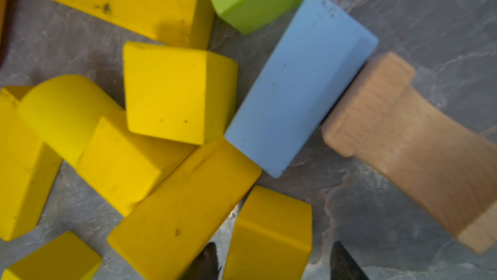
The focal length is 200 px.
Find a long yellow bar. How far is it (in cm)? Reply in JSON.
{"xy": [181, 214], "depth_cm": 8.3}
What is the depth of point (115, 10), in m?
0.08
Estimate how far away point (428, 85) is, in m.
0.08
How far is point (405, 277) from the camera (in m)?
0.10
